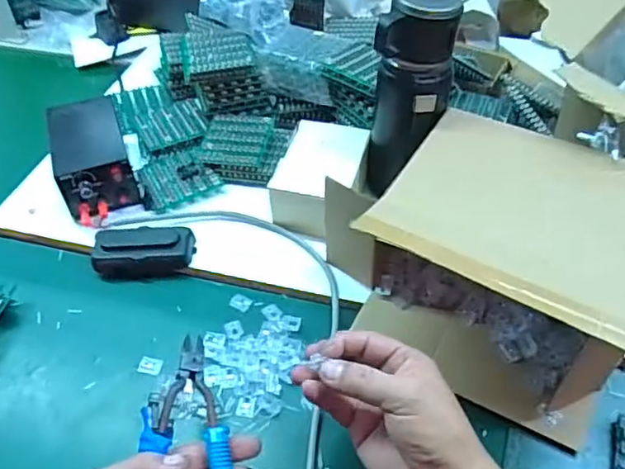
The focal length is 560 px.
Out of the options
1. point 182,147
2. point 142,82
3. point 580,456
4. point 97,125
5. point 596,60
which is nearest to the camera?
point 580,456

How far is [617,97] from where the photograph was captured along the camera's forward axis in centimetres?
51.1

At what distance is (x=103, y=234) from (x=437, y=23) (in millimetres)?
405

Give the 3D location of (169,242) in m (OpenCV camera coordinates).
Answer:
(-0.154, 0.008, 0.605)

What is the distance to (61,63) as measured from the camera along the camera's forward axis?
1.028 metres

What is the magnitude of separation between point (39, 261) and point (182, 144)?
223 millimetres

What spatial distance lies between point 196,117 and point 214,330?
0.324 m

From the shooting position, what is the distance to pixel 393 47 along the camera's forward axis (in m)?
0.536

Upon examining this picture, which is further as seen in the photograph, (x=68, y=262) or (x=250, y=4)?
(x=250, y=4)

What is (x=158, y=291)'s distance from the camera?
1.965 ft

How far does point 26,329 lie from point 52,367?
0.185 ft

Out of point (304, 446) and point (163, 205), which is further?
point (163, 205)

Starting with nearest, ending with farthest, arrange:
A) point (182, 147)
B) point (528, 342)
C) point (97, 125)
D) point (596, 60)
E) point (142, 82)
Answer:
1. point (528, 342)
2. point (596, 60)
3. point (97, 125)
4. point (182, 147)
5. point (142, 82)

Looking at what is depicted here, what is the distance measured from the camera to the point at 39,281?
1.985 feet

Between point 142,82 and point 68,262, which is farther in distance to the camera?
point 142,82

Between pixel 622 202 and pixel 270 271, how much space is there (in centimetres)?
34.4

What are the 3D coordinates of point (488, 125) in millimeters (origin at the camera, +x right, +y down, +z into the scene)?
(173, -107, 553)

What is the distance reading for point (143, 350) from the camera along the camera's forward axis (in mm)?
549

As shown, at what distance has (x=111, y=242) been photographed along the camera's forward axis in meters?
0.608

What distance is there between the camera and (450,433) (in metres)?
0.361

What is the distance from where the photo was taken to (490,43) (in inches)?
35.67

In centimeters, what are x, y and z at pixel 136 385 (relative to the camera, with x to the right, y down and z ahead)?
(-16.6, 14.2, 52.8)

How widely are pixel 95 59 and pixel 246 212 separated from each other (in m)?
0.485
